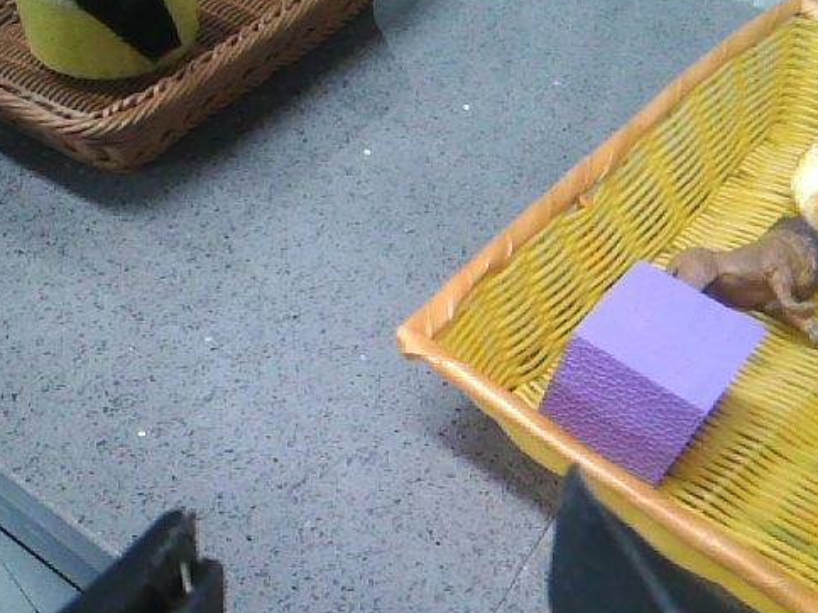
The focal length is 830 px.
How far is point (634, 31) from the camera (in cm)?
63.8
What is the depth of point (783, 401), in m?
0.397
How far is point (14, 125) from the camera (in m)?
0.507
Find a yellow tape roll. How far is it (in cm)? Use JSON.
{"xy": [71, 43], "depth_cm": 50.8}
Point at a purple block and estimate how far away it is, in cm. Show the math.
Position in the image: (658, 352)
Edges: (582, 323), (710, 408)
Size in the image = sqrt((710 - 582)^2 + (408 - 323)^2) = 154 px
Actual size: about 5.8 cm
Distance = focal length * actual size / size in the image = 830 * 5.8 / 154 = 31.3 cm
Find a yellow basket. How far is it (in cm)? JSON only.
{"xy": [785, 504], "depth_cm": 36.1}
